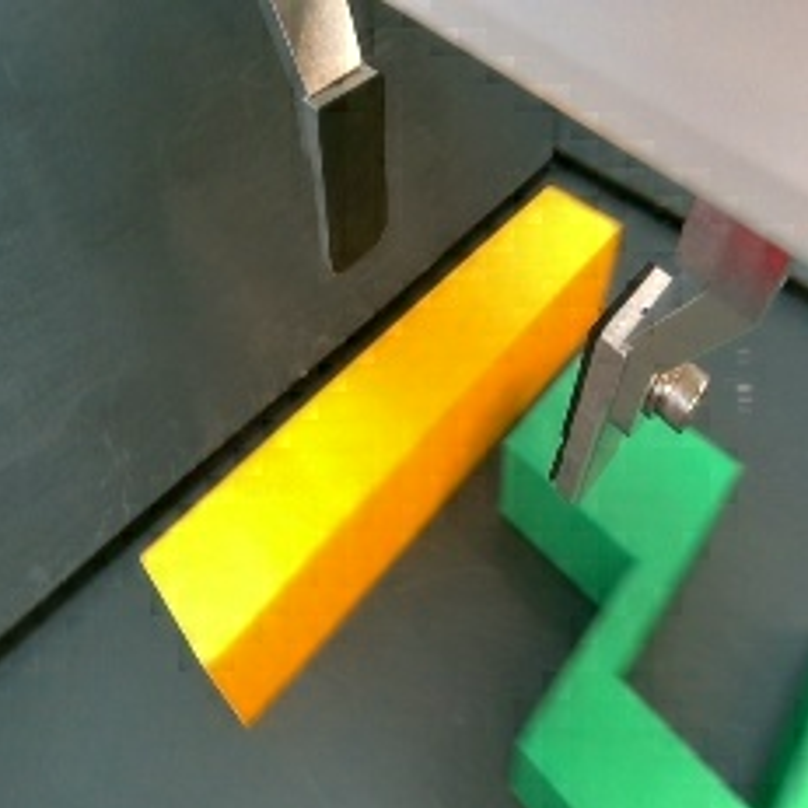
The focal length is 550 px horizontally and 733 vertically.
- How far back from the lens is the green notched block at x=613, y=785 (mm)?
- From where the picture was taken, the green notched block at x=613, y=785 is about 131 millimetres away.
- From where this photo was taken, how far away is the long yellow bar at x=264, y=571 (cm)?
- Relative to the camera, the long yellow bar at x=264, y=571 sits at a depth of 15.6 centimetres.
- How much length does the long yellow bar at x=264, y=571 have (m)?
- The longest side of the long yellow bar at x=264, y=571 is approximately 0.196 metres.
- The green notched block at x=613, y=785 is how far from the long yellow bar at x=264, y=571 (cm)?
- Taking depth into account, the long yellow bar at x=264, y=571 and the green notched block at x=613, y=785 are 10.1 centimetres apart.
